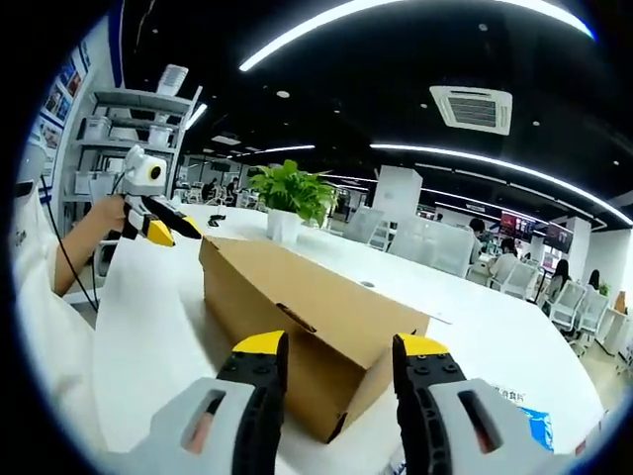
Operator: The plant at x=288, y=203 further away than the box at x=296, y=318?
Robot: Yes
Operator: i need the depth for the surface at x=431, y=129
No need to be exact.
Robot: About 276 cm
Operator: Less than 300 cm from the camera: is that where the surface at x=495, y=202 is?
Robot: No
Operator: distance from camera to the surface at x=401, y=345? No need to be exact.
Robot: About 9 cm
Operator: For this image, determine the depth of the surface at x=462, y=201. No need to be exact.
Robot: About 469 cm
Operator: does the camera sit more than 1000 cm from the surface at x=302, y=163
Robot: No
